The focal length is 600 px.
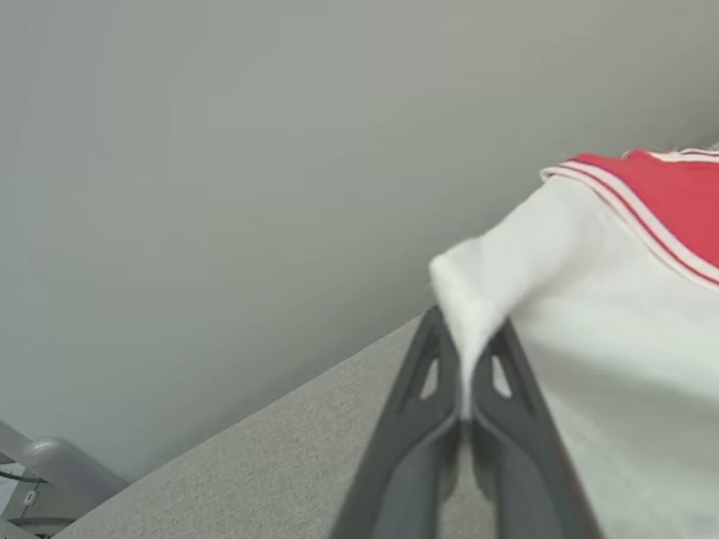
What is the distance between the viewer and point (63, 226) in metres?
0.508

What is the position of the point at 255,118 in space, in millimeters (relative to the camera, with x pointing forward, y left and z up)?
(501, 83, 123)

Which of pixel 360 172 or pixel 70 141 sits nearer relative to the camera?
pixel 70 141

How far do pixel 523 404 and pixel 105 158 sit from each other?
471mm

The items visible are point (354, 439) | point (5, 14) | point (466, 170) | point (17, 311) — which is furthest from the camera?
point (466, 170)

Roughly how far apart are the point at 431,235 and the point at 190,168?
0.251 m

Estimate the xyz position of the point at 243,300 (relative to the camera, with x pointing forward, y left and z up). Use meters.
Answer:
(0.608, 0.113, -0.031)

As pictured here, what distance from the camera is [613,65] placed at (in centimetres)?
57.9

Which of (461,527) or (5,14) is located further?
(5,14)

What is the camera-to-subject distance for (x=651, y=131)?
0.650 m

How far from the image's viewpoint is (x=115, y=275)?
0.547m

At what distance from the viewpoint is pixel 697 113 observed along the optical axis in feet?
2.156

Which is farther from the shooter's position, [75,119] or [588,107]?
[588,107]

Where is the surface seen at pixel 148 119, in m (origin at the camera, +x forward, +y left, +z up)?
(0.478, 0.158, 0.114)

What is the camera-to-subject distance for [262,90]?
1.607 feet

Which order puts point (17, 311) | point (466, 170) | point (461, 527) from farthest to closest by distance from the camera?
point (466, 170), point (17, 311), point (461, 527)

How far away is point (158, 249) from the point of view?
0.546 meters

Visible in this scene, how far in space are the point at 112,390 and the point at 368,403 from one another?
34.9cm

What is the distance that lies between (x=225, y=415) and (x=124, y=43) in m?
0.410

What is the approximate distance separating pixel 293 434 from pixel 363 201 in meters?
0.264

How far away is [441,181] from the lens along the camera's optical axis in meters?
0.598

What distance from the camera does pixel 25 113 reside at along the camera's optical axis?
450 millimetres

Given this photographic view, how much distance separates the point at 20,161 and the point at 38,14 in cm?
10.9
